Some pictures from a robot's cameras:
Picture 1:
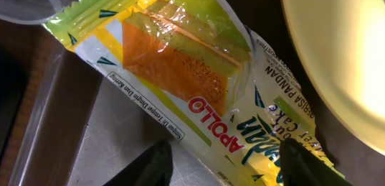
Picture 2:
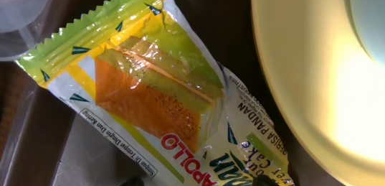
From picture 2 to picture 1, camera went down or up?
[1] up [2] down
2
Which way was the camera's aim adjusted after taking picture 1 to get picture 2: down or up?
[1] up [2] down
1
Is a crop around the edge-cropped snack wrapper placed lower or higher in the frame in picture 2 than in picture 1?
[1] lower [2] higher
1
